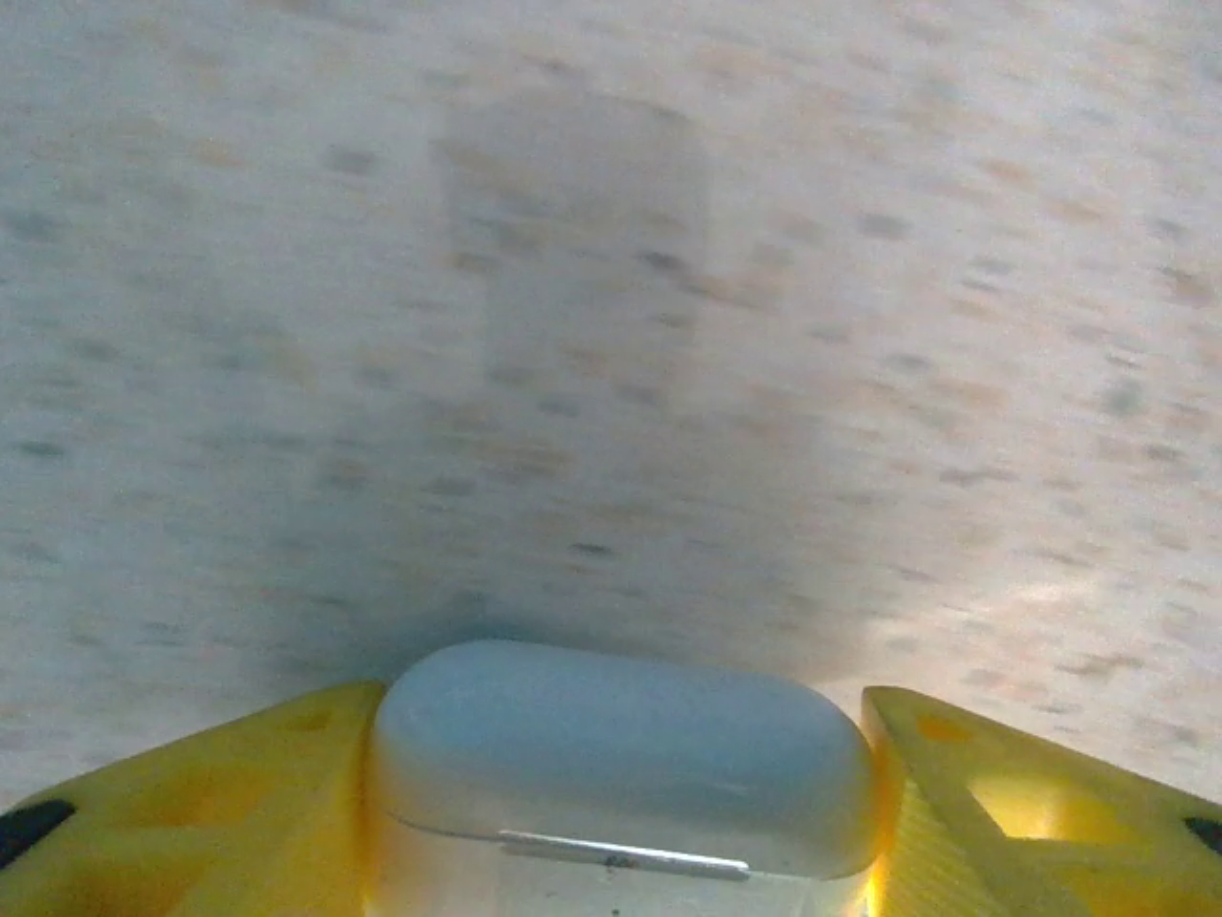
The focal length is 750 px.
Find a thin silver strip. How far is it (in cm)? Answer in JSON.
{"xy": [531, 845], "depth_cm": 7.0}
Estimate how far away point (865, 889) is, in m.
0.075
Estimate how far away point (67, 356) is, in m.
0.085
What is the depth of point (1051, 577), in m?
0.099
